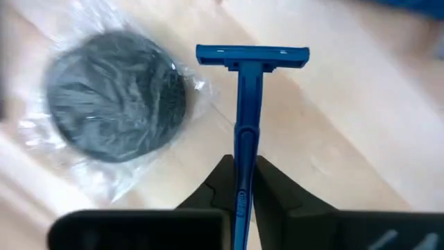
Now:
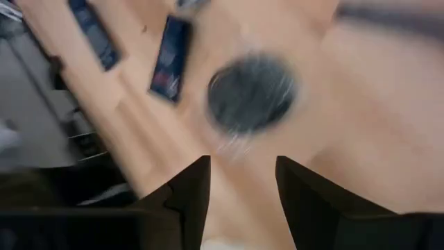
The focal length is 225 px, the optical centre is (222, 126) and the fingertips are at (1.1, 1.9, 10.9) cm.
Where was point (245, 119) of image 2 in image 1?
[122, 135]
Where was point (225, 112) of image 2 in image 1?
[84, 125]
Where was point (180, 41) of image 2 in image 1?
out of view
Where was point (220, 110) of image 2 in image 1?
[77, 124]
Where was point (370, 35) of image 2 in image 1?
out of view
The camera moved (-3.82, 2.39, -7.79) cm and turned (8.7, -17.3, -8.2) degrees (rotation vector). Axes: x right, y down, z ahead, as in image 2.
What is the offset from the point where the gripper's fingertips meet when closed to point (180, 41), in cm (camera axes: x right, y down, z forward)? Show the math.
Same point in image 1: out of view, so can't triangulate
Depth by eye ≈ 25.3 cm
Right of the camera = (x − centre x) × depth / focal length = (180 − 222) × 25.3 / 225 = -4.7 cm
Down from the camera = (y − centre y) × depth / focal length = (41 − 126) × 25.3 / 225 = -9.6 cm
Offset = (right, down, depth) − fingertips = (-4.7, -9.6, 25.3) − (1.1, 1.9, 10.9) = (-5.8, -11.5, 14.4) cm
Is that point where the fingertips would close? no
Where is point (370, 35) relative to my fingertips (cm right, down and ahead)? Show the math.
Same point in image 1: out of view, so can't triangulate
Depth by eye ≈ 18.4 cm
Right of the camera ≈ 12.3 cm
Down from the camera ≈ -7.6 cm
Offset = (right, down, depth) − fingertips = (12.3, -7.6, 18.4) − (1.1, 1.9, 10.9) = (11.2, -9.5, 7.5) cm
Is that point where the fingertips would close? no
